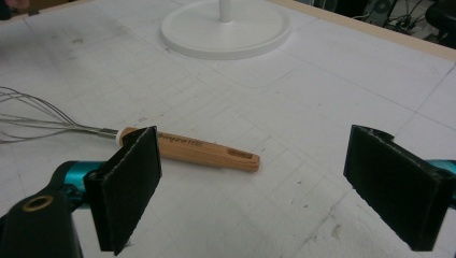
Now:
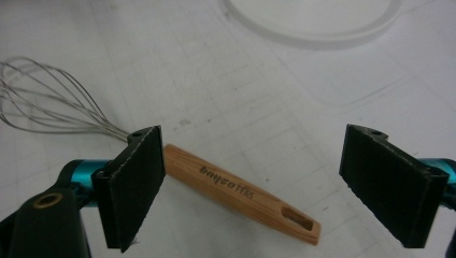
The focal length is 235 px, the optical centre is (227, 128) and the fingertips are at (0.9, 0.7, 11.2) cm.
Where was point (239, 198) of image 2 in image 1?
[191, 148]
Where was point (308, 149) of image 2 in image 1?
[242, 117]
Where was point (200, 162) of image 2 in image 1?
[157, 133]
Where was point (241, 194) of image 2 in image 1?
[192, 145]
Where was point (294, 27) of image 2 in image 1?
[218, 47]
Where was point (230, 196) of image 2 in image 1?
[184, 148]
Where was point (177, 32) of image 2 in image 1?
[129, 66]
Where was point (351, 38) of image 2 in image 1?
[260, 46]
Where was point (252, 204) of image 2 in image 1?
[202, 150]
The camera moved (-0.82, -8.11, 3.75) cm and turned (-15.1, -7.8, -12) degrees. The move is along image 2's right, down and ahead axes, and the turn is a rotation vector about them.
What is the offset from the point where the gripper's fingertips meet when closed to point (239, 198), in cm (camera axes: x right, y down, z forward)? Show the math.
In image 1: (191, 148)
Lens distortion: small
Corrected for the turn = (191, 148) rotated by (15.1, 7.8, 12) degrees = (226, 81)
Parallax in y = 81 − 198 = -117 px
Pixels from centre = 81 − 128 = -47 px
Depth = (focal length × move down − pixels from centre × move ahead) / parallax = (235 × (-8.11) − (-47) × 3.75) / (-117) = (-1905.85 − (-176.25)) / (-117) = -1729.6 / (-117) = 14.8 cm
Right of the camera = (x − centre x) × depth / focal length = (239 − 227) × 14.8 / 235 = 0.8 cm
Down from the camera = (y − centre y) × depth / focal length = (198 − 128) × 14.8 / 235 = 4.4 cm
Offset = (right, down, depth) − fingertips = (0.8, 4.4, 14.8) − (0.9, 0.7, 11.2) = (-0.1, 3.7, 3.6) cm
Is that point where the fingertips would close? no
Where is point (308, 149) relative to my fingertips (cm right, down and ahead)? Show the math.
In image 1: (242, 117)
Lens distortion: small
Corrected for the turn = (242, 117) rotated by (15.1, 7.8, 12) degrees = (285, 59)
Parallax in y = 59 − 149 = -90 px
Pixels from centre = 59 − 128 = -69 px
Depth = (focal length × move down − pixels from centre × move ahead) / parallax = (235 × (-8.11) − (-69) × 3.75) / (-90) = (-1905.85 − (-258.75)) / (-90) = -1647.1 / (-90) = 18.3 cm
Right of the camera = (x − centre x) × depth / focal length = (308 − 227) × 18.3 / 235 = 6.3 cm
Down from the camera = (y − centre y) × depth / focal length = (149 − 128) × 18.3 / 235 = 1.6 cm
Offset = (right, down, depth) − fingertips = (6.3, 1.6, 18.3) − (0.9, 0.7, 11.2) = (5.4, 0.9, 7.1) cm
Is that point where the fingertips would close? no
